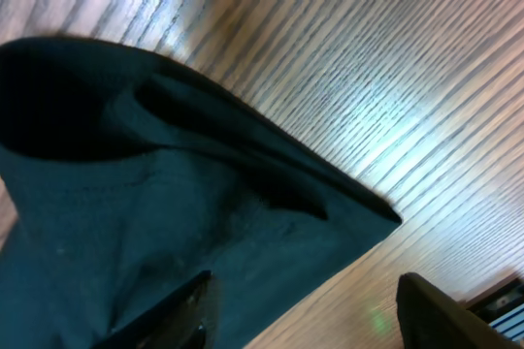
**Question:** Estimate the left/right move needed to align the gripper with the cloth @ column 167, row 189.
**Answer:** left 7cm

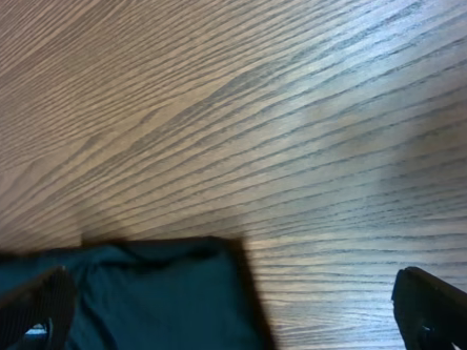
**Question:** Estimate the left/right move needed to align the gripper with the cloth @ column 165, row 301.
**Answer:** left 6cm

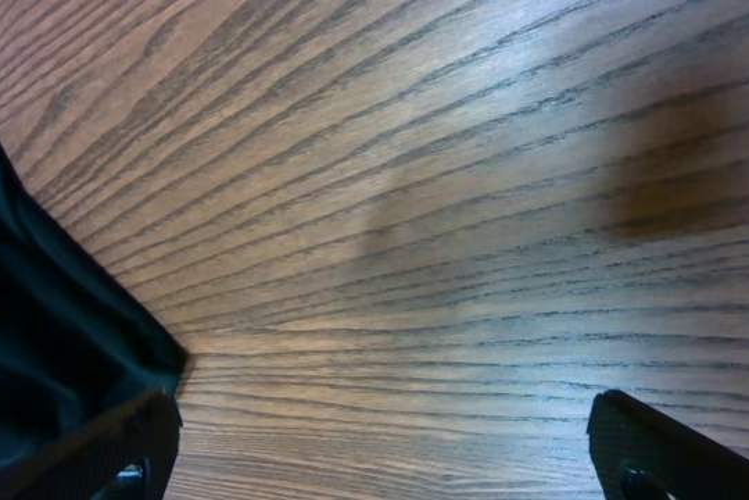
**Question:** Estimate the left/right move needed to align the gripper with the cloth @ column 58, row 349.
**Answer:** left 17cm

